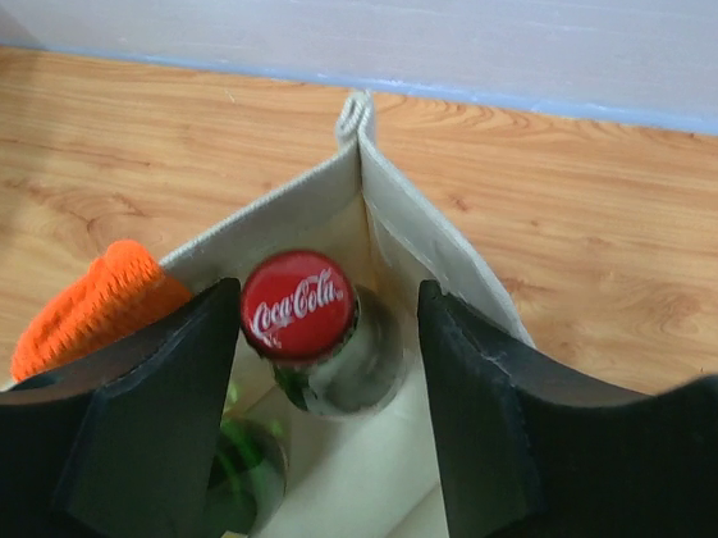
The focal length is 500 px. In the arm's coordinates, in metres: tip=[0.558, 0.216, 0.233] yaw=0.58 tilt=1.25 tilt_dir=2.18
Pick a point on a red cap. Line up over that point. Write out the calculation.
Red cap: at (297, 301)
Going straight down, the gripper lands at: (328, 292)
Offset right in the picture: about -0.003 m
Offset up in the picture: about -0.010 m
Picture right, in the arm's axes = (cos(yaw), sin(yaw)) = (cos(0.58), sin(0.58)) = (0.836, 0.548)
Picture up, in the arm's axes = (-sin(yaw), cos(yaw)) = (-0.548, 0.836)
Move = offset right * picture right + offset up * picture up = -0.003 * (0.836, 0.548) + (-0.010) * (-0.548, 0.836) = (0.003, -0.010) m
Goal = tip + move = (0.558, 0.216) + (0.003, -0.010) = (0.561, 0.206) m
Length of the move = sqrt(0.003^2 + (-0.010)^2) = 0.010 m
Lined up already (within 0.02 m)? 0.010 < 0.02, so yes
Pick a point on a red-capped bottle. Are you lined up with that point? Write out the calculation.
Red-capped bottle: at (325, 332)
Going straight down, the gripper lands at: (328, 292)
Offset right in the picture: about 0.003 m
Offset up in the picture: about -0.017 m
Picture right, in the arm's axes = (cos(yaw), sin(yaw)) = (cos(0.58), sin(0.58)) = (0.836, 0.548)
Picture up, in the arm's axes = (-sin(yaw), cos(yaw)) = (-0.548, 0.836)
Move = offset right * picture right + offset up * picture up = 0.003 * (0.836, 0.548) + (-0.017) * (-0.548, 0.836) = (0.012, -0.013) m
Goal = tip + move = (0.558, 0.216) + (0.012, -0.013) = (0.570, 0.203) m
Length of the move = sqrt(0.012^2 + (-0.013)^2) = 0.018 m
Lined up (within 0.02 m)? 0.018 < 0.02, so yes
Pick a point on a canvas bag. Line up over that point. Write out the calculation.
Canvas bag: at (362, 474)
Going straight down, the gripper lands at: (328, 292)
Offset right in the picture: about 0.001 m
Offset up in the picture: about -0.066 m
Picture right, in the arm's axes = (cos(yaw), sin(yaw)) = (cos(0.58), sin(0.58)) = (0.836, 0.548)
Picture up, in the arm's axes = (-sin(yaw), cos(yaw)) = (-0.548, 0.836)
Move = offset right * picture right + offset up * picture up = 0.001 * (0.836, 0.548) + (-0.066) * (-0.548, 0.836) = (0.037, -0.055) m
Goal = tip + move = (0.558, 0.216) + (0.037, -0.055) = (0.595, 0.161) m
Length of the move = sqrt(0.037^2 + (-0.055)^2) = 0.066 m
Lined up already (within 0.02 m)? 0.066 >= 0.02, so no
